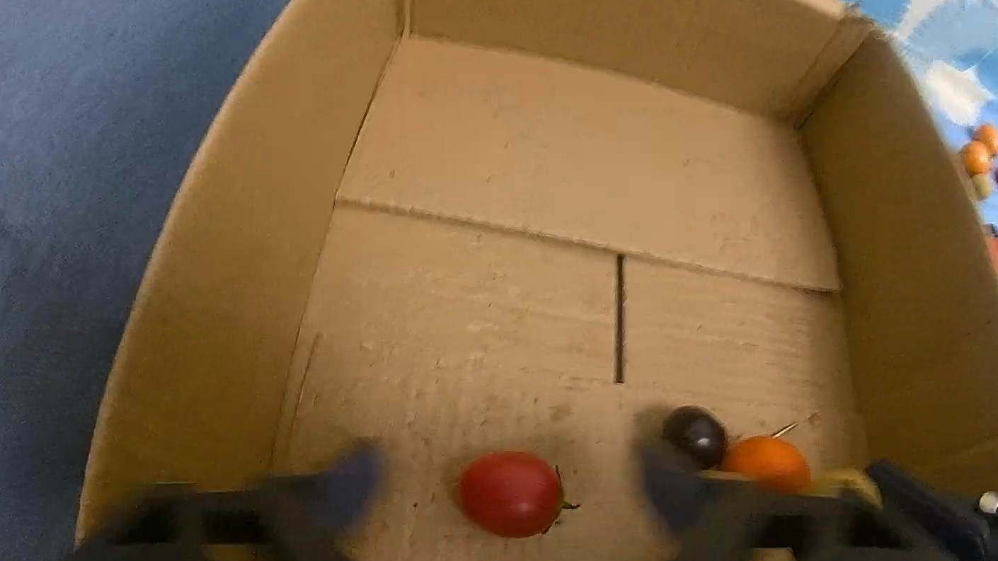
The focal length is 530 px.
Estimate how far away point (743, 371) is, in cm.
22.3
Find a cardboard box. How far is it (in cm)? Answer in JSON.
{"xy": [540, 177], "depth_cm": 24.8}
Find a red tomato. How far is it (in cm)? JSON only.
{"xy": [509, 490], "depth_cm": 16.3}
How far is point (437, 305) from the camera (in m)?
0.214
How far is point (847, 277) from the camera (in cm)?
24.3
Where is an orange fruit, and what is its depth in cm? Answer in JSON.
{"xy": [764, 458], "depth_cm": 17.0}
